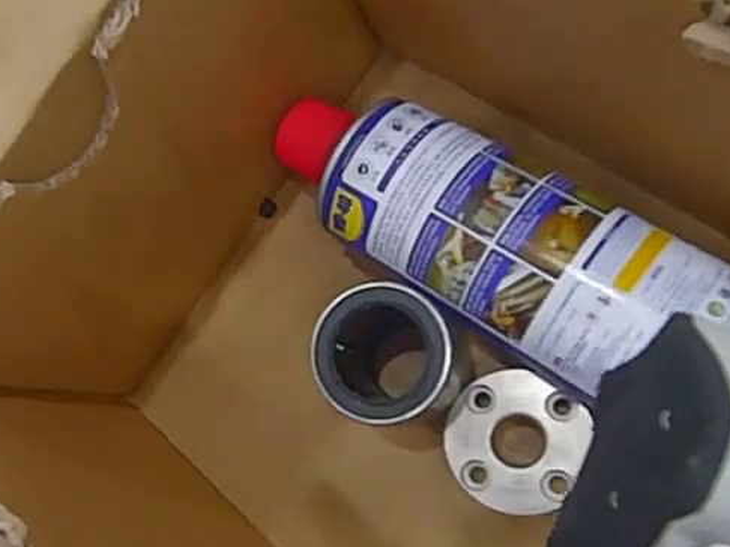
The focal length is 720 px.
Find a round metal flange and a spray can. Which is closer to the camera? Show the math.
Round metal flange: pixel (511, 398), depth ~ 28.0 cm
Spray can: pixel (571, 283), depth ~ 23.7 cm
Depths: 23.7 < 28.0
Closer to the camera: spray can
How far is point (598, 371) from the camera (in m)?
0.238
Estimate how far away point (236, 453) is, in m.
0.348
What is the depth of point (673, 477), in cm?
8.0
